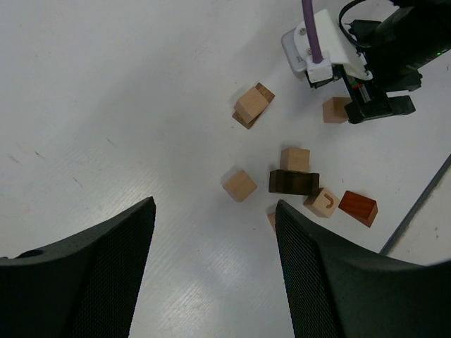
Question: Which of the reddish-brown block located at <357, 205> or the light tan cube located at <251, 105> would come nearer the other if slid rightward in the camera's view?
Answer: the light tan cube

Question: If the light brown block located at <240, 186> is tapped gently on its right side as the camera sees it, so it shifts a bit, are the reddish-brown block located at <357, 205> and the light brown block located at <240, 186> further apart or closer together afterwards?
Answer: further apart

